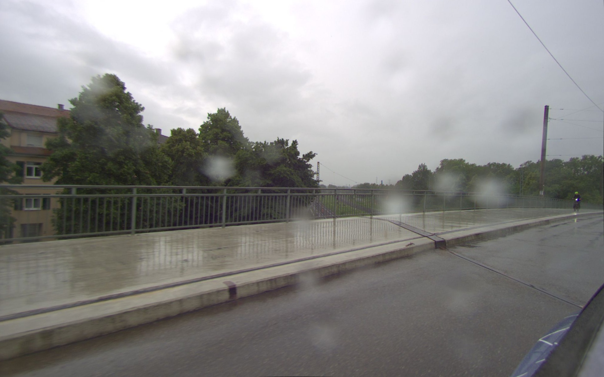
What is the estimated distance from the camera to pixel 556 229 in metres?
12.2

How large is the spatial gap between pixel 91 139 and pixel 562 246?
30650 mm

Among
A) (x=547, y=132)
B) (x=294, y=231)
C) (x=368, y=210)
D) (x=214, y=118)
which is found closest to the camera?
(x=294, y=231)

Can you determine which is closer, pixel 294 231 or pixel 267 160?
pixel 294 231

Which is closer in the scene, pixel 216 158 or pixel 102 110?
pixel 102 110

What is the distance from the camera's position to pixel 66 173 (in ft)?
92.9

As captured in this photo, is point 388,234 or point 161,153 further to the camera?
point 161,153

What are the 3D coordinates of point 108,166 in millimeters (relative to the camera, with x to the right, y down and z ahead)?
(-15447, -1477, 25396)

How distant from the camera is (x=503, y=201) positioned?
2534 cm

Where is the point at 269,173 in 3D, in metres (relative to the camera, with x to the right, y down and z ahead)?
(-3.14, -1.15, 34.22)

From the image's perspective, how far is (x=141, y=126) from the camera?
98.9 feet

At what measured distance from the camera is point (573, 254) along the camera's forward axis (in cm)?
733

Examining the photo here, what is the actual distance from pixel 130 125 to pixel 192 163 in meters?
12.6

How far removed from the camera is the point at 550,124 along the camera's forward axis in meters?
35.4

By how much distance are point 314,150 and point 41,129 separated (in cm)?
2991

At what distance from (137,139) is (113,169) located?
434cm

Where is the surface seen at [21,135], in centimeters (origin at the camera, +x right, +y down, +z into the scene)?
(-2894, -495, 3272)

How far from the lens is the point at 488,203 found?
23092 millimetres

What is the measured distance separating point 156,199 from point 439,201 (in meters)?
25.2

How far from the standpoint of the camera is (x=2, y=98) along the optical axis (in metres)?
35.2

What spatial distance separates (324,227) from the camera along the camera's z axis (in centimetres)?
935

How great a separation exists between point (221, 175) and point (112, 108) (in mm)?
20162

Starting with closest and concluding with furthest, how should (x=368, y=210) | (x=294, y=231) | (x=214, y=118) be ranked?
1. (x=294, y=231)
2. (x=368, y=210)
3. (x=214, y=118)
